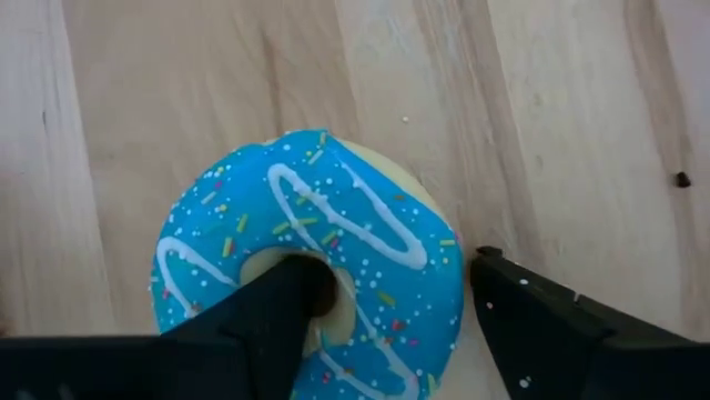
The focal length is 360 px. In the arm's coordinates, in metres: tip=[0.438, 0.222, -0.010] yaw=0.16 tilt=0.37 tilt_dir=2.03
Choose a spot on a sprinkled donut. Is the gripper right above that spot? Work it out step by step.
Sprinkled donut: pixel (383, 261)
Where the gripper would land: (392, 262)
Gap right in the picture ~ -0.002 m
Gap up in the picture ~ 0.005 m
Picture right, in the arm's axes = (cos(yaw), sin(yaw)) = (cos(0.16), sin(0.16)) = (0.987, 0.159)
Picture up, in the arm's axes = (-sin(yaw), cos(yaw)) = (-0.159, 0.987)
Move = gap right * picture right + gap up * picture up = -0.002 * (0.987, 0.159) + 0.005 * (-0.159, 0.987) = (-0.003, 0.005) m
Target = tip + move = (0.438, 0.222) + (-0.003, 0.005) = (0.435, 0.227) m
Length of the move = sqrt((-0.003)**2 + 0.005**2) = 0.006 m
Lined up (within 0.02 m)? 0.006 < 0.02, so yes
